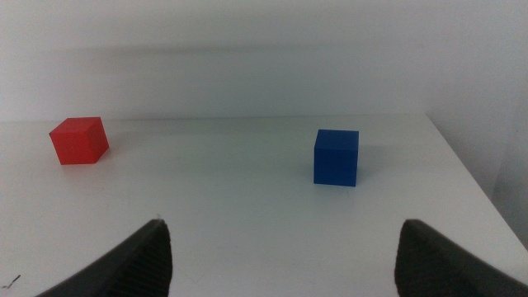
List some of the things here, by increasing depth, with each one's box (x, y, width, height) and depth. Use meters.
- blue cube: [314, 130, 45, 56], 0.427 m
- red cube: [50, 117, 59, 48], 0.512 m

